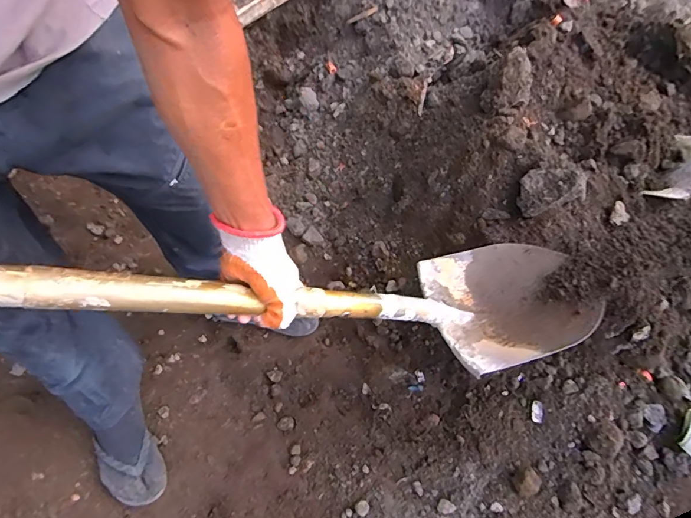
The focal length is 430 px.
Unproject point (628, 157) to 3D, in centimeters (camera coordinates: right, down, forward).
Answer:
(58.9, -21.1, 89.0)

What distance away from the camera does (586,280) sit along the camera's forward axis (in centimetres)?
71.2

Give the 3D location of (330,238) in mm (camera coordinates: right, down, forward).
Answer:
(-40, -52, 1099)

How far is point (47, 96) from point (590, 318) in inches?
30.38

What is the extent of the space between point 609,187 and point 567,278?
0.293 metres

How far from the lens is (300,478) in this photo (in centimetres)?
80.7

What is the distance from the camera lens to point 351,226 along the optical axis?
42.92 inches

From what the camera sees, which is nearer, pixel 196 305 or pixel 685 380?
pixel 196 305

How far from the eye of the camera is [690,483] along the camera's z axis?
2.559 ft

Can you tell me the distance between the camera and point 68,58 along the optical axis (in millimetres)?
435

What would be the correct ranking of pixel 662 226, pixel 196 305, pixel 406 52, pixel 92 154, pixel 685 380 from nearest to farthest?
pixel 196 305 < pixel 92 154 < pixel 662 226 < pixel 685 380 < pixel 406 52

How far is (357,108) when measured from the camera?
3.744 feet

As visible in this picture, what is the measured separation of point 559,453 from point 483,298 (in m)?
0.333

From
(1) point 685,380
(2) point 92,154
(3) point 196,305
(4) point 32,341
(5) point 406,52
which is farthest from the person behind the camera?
(5) point 406,52

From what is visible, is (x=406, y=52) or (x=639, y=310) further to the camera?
(x=406, y=52)

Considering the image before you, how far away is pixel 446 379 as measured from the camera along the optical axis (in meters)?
0.859

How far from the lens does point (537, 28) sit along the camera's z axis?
978 mm

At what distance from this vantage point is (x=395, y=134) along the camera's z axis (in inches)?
41.87

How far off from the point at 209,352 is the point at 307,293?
513 millimetres

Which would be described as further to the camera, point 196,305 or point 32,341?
point 32,341

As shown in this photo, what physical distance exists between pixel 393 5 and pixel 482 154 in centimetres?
60.5

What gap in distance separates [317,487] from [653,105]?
1.172 meters

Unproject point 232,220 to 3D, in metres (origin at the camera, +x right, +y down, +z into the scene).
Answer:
(-0.112, -0.038, 0.423)
